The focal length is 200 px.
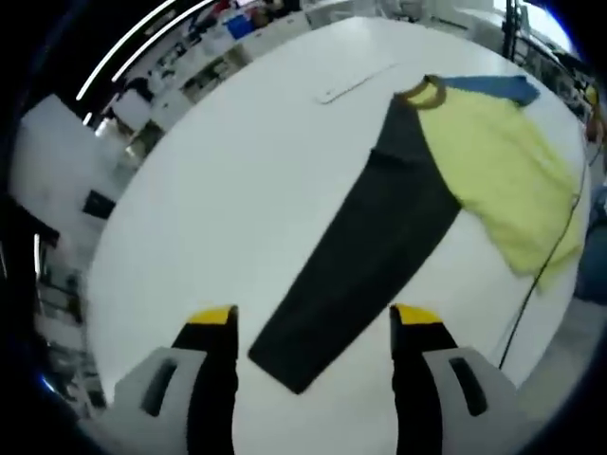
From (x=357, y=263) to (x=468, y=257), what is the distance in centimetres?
13.5

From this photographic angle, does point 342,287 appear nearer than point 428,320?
No

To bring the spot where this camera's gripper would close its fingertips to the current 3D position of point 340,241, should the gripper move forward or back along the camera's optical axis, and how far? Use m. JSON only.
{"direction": "forward", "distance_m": 0.110}

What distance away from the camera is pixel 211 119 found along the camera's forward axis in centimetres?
50.3

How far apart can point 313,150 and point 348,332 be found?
0.26m

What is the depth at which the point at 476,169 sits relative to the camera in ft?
0.66

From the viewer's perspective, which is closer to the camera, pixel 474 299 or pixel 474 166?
pixel 474 299

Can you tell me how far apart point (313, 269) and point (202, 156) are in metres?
0.40

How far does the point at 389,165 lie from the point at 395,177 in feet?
0.07

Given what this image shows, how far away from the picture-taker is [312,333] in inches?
7.97

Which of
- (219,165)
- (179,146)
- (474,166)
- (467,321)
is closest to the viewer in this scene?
(467,321)

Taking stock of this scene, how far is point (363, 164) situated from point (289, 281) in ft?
0.61

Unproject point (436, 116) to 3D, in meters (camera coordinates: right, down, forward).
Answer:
(0.209, -0.178, 0.255)

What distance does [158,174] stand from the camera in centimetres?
50.4

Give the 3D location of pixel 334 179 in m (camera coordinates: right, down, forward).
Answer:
(0.031, -0.059, 0.274)

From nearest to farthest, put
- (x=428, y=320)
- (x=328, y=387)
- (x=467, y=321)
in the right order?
(x=428, y=320), (x=467, y=321), (x=328, y=387)

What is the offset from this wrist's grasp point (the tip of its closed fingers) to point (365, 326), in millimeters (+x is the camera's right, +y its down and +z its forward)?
(60, 61, 65)

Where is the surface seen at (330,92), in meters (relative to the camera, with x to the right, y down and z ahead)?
(0.040, -0.275, 0.362)

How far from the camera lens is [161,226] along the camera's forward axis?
38.5 cm

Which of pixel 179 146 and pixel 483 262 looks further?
pixel 179 146

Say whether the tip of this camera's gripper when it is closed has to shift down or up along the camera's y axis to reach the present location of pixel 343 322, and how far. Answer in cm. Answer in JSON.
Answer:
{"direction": "down", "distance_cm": 5.8}

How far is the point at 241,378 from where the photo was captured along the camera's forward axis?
7.95 inches

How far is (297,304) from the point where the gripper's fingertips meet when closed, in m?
0.11

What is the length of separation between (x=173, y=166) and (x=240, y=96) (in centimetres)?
29.3

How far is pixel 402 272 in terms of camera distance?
198 millimetres

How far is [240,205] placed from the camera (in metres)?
0.31

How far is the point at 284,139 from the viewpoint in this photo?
13.43 inches
